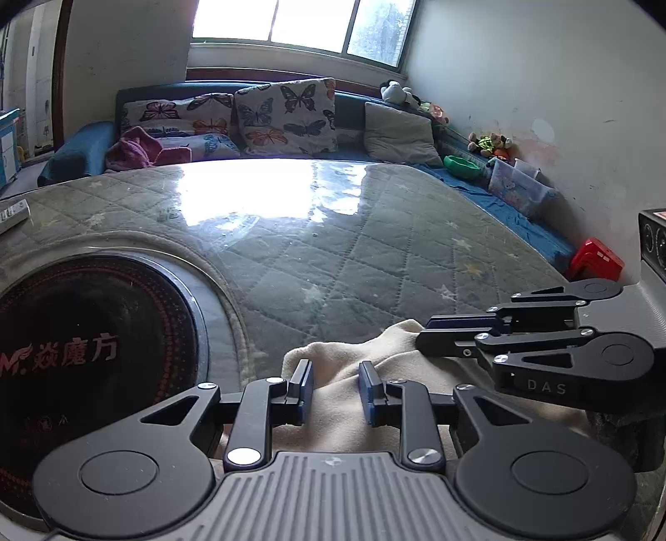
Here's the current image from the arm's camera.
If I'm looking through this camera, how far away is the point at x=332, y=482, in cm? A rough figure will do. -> 5 centimeters.
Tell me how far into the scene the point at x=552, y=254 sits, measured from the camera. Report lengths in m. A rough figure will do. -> 1.30 meters.
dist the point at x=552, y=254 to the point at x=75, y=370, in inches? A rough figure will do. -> 69 inches.
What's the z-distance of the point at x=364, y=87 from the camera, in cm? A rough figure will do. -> 223 centimeters.
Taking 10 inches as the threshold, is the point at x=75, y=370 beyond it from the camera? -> Nope.
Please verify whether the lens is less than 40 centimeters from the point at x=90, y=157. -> Nope.
